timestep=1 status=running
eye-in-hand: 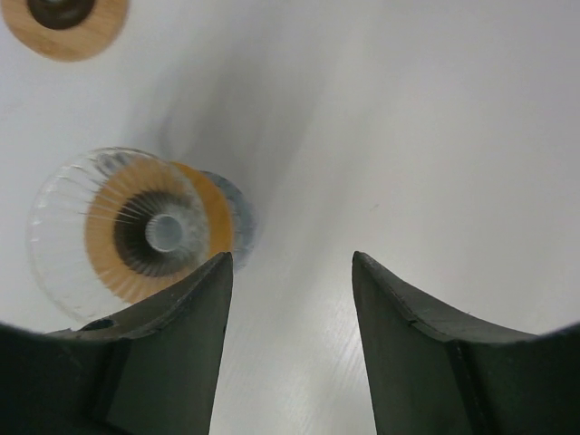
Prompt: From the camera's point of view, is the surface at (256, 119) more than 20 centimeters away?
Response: yes

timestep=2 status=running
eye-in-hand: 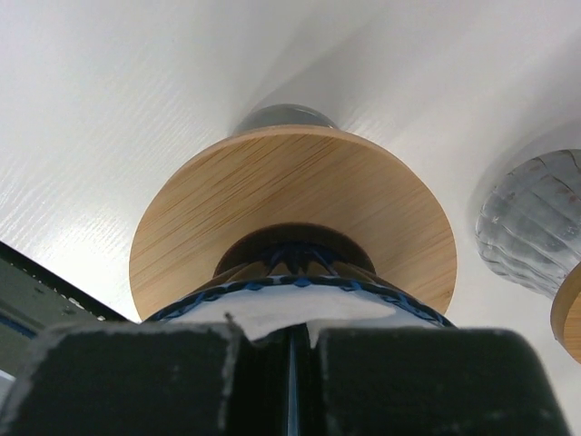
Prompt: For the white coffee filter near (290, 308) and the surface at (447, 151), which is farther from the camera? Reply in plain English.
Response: As for the white coffee filter near (290, 308) and the surface at (447, 151), the farther away is the surface at (447, 151).

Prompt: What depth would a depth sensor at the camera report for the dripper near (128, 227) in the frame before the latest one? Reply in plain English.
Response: From where the picture was taken, the dripper near (128, 227) in the frame before the latest one is about 24.0 centimeters away.

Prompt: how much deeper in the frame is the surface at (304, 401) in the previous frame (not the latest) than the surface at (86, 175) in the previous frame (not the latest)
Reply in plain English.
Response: Subtracting the depth of the surface at (86, 175) in the previous frame (not the latest) from that of the surface at (304, 401) in the previous frame (not the latest) gives 13.9 centimeters.

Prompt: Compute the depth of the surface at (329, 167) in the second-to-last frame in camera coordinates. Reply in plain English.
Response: The camera is separated from the surface at (329, 167) in the second-to-last frame by 33.9 centimeters.

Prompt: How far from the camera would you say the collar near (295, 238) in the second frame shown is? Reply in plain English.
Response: The image puts the collar near (295, 238) in the second frame shown at a depth of 11.8 centimeters.

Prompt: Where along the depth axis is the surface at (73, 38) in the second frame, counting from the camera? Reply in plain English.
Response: Relative to the camera, the surface at (73, 38) in the second frame sits at a depth of 21.5 centimeters.

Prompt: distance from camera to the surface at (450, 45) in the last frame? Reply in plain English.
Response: Seen from the camera, the surface at (450, 45) in the last frame lies at a depth of 22.2 centimeters.

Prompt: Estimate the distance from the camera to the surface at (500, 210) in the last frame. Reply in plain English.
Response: Looking through the camera, the surface at (500, 210) in the last frame is about 24.9 centimeters away.

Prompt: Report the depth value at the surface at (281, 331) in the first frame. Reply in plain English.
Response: The depth of the surface at (281, 331) in the first frame is 33.6 centimeters.

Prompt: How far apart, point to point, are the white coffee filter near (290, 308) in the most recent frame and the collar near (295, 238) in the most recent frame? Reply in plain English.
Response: The white coffee filter near (290, 308) in the most recent frame and the collar near (295, 238) in the most recent frame sit about 4.1 centimeters from each other.

